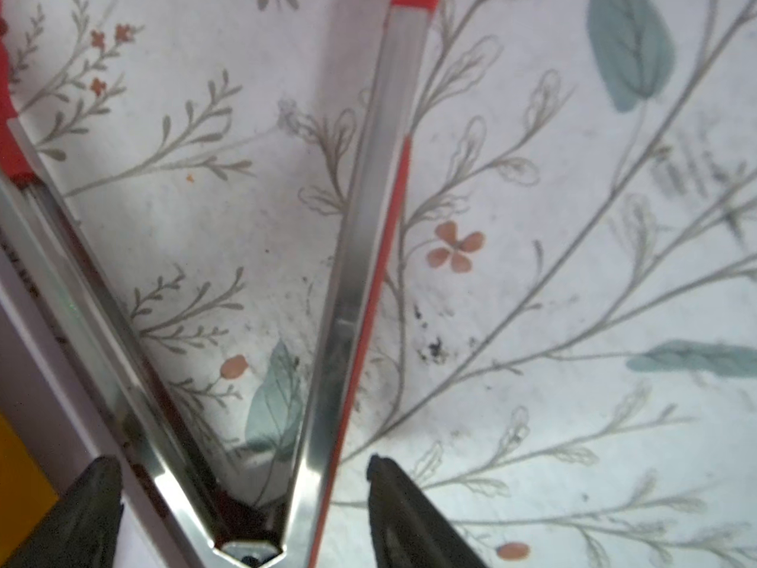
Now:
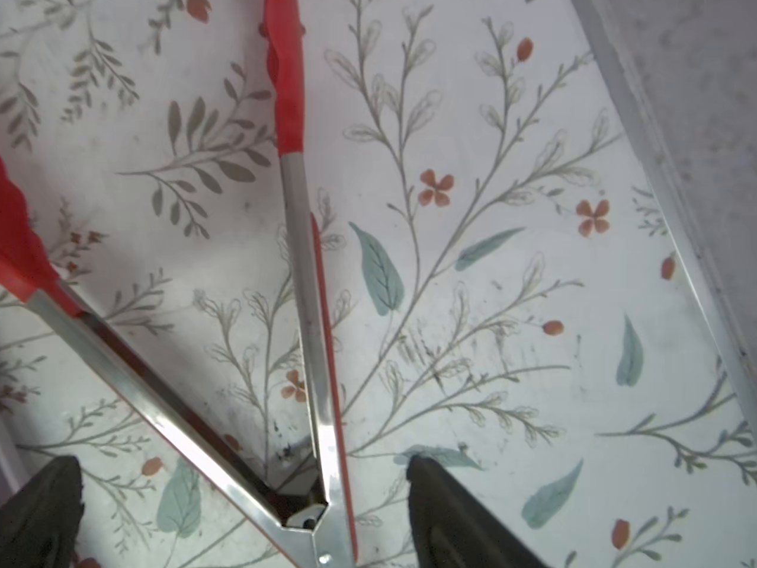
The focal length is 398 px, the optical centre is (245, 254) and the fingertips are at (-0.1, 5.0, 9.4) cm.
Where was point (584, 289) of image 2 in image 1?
out of view
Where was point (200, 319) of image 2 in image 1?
[290, 149]
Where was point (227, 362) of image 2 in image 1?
[337, 214]
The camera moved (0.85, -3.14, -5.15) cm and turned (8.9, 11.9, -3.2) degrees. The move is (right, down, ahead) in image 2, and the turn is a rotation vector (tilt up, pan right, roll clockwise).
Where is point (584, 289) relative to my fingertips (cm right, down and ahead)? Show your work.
Match in image 1: out of view, so can't triangulate
Estimated depth ≈ 15.4 cm
Right of the camera = (x - centre x) · depth / focal length = (584 - 245) · 15.4 / 398 = 13.1 cm
Down from the camera = (y - centre y) · depth / focal length = (289 - 254) · 15.4 / 398 = 1.4 cm
From the fingertips = (right, down, depth) - fingertips = (13.1, 1.4, 15.4) - (-0.1, 5.0, 9.4) = (13.2, -3.6, 6.0) cm
Between the fingers? no
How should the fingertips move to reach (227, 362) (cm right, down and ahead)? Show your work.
Match in image 1: (337, 214)
Lens distortion: small, but non-square pixels can throw off triangulation
Estimated depth ≈ 15.1 cm
Right of the camera ≈ -0.7 cm
Down from the camera ≈ 3.8 cm
From the fingertips = (right, down, depth) - fingertips = (-0.7, 3.8, 15.1) - (-0.1, 5.0, 9.4) = (-0.6, -1.2, 5.7) cm
Between the fingers? no
